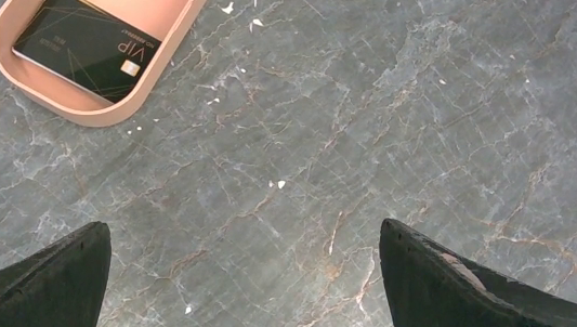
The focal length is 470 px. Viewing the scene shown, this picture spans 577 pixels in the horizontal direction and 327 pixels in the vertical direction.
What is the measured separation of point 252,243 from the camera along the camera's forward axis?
1.095ft

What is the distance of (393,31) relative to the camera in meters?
0.395

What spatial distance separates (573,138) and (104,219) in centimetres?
38.5

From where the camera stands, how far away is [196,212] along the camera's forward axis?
1.077ft

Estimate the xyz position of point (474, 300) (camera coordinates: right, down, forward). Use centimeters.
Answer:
(3.4, 2.5, 8.9)

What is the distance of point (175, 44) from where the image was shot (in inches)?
12.91

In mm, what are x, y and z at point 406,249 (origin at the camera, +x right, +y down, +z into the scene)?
(30, 23, 125)

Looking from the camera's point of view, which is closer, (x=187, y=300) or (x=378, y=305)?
(x=187, y=300)

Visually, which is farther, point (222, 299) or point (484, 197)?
point (484, 197)

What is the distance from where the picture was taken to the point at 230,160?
341mm

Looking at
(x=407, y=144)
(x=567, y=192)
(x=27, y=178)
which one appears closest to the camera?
(x=27, y=178)

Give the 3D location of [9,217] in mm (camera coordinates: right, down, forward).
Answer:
(-188, 36, 298)

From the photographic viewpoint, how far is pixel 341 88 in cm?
37.4

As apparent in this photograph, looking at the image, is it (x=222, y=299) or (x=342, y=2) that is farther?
(x=342, y=2)

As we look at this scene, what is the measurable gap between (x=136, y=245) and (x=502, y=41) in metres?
0.346

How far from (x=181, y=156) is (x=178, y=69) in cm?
6.6

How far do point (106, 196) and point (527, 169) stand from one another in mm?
332

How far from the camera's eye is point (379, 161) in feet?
1.211

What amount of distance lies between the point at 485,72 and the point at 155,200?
0.291 metres

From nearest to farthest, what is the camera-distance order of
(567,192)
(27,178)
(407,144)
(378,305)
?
(27,178)
(378,305)
(407,144)
(567,192)

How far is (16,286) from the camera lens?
8.6 centimetres

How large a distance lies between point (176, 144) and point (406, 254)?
241 mm

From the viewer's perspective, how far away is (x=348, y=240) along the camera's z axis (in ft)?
1.151
